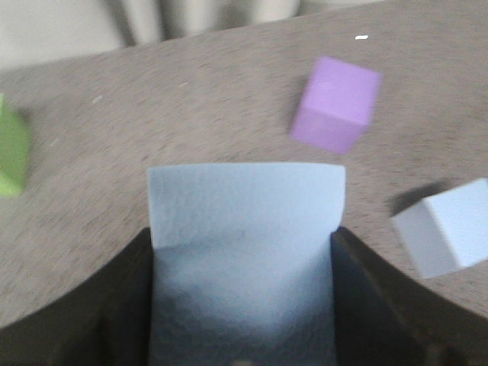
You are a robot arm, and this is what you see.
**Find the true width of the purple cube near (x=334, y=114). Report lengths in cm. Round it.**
6

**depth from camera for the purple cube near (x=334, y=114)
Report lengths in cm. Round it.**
33

